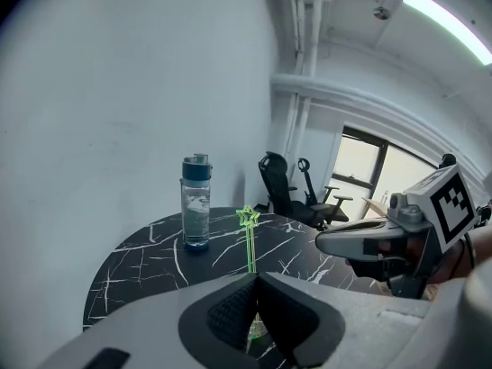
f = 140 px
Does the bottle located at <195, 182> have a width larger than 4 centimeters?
yes
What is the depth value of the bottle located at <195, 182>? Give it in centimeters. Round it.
29 centimeters
